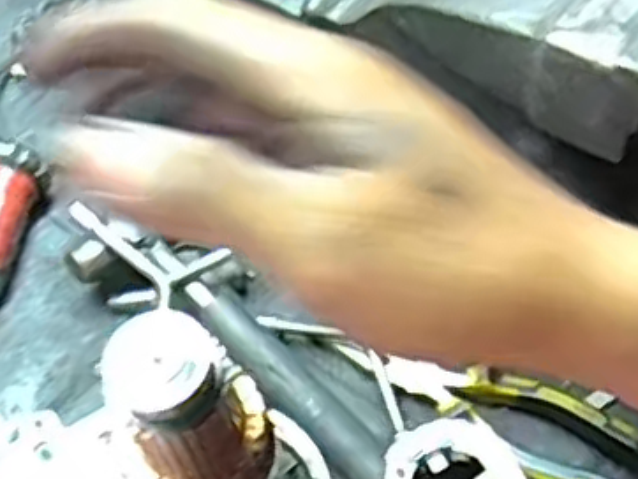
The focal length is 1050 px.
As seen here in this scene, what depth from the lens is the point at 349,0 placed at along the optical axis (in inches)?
20.82

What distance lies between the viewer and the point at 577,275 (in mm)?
238

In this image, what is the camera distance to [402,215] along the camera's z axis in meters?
0.230

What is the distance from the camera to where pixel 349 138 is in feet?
0.783

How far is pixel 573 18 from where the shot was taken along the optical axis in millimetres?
406

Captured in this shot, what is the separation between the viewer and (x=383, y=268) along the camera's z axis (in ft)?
0.752

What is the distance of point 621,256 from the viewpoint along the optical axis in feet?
0.815

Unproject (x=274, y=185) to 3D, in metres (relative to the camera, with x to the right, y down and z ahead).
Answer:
(-0.010, -0.012, 0.230)

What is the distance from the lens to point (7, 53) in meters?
0.761

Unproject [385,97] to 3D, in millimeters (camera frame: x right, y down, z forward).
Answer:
(15, -33, 247)

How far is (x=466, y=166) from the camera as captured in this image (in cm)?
23.9
